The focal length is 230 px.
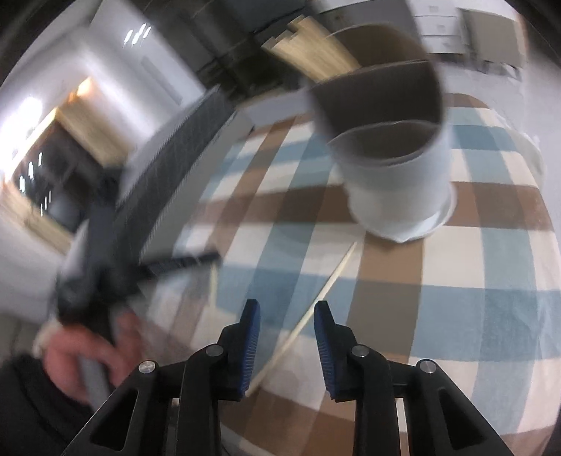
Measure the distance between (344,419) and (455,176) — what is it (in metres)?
0.280

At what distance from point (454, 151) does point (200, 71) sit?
2.329 meters

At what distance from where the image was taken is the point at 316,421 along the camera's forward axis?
0.467ft

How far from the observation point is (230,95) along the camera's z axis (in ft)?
6.420

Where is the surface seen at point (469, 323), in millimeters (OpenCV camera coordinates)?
(156, 75, 127)

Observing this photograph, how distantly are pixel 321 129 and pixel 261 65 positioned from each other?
6.467 ft

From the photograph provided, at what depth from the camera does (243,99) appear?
6.493 feet

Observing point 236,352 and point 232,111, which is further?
point 232,111

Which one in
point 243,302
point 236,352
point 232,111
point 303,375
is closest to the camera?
point 236,352

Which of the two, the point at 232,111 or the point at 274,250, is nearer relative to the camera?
the point at 274,250

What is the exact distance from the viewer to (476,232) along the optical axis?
0.163 meters

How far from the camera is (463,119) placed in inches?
9.63

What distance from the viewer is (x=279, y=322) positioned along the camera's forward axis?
0.221 metres

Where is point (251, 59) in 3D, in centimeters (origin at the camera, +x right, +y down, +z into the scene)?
(-25.4, -145.8, 156.8)

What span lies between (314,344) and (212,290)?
166mm

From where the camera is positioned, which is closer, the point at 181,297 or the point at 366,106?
the point at 366,106

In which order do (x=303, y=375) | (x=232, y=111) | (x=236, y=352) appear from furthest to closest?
(x=232, y=111) → (x=303, y=375) → (x=236, y=352)

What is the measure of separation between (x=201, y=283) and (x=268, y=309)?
13.1 cm

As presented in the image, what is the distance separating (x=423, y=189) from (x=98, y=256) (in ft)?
0.792

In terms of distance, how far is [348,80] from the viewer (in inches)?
5.92

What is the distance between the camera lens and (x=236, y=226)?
34.8cm

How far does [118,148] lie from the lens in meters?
3.219

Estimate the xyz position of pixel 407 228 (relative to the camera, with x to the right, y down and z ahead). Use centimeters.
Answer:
(11.4, -0.1, 18.4)
